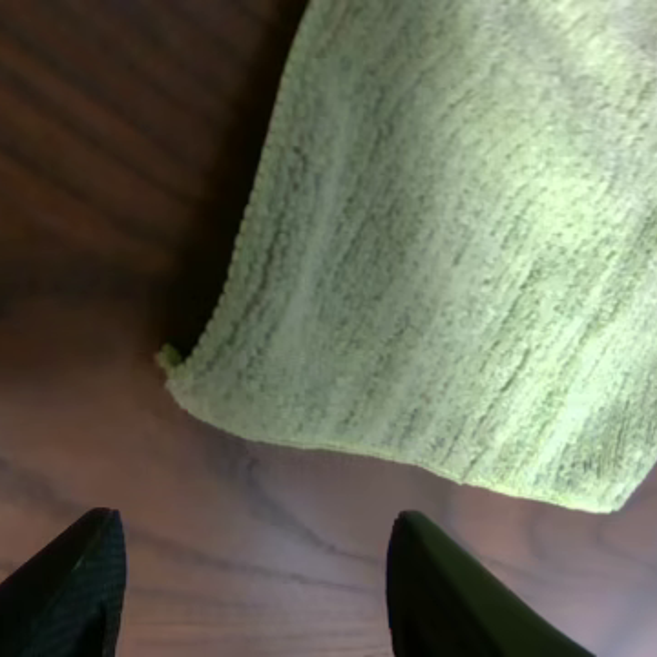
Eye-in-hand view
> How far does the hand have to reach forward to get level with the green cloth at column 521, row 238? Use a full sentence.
The axial distance from the jaws to the green cloth at column 521, row 238 is 10 cm.
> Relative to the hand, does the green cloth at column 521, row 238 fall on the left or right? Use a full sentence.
Relative to the end effector, the green cloth at column 521, row 238 falls on the right.
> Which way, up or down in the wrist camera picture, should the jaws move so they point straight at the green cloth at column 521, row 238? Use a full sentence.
In the camera picture, the vertical way to aim at the green cloth at column 521, row 238 is up.
